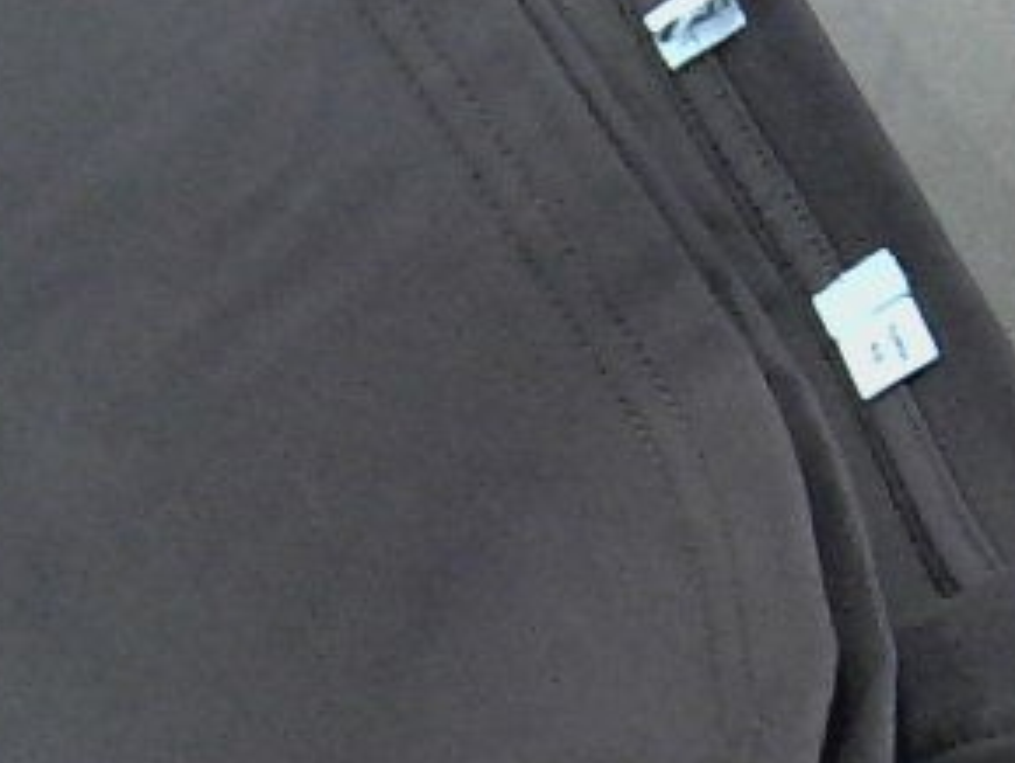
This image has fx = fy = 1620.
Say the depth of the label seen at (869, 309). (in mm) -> About 229 millimeters from the camera.
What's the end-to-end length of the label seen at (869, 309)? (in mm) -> About 17 millimeters, I think.
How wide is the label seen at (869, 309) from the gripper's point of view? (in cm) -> Close to 1.2 centimeters.
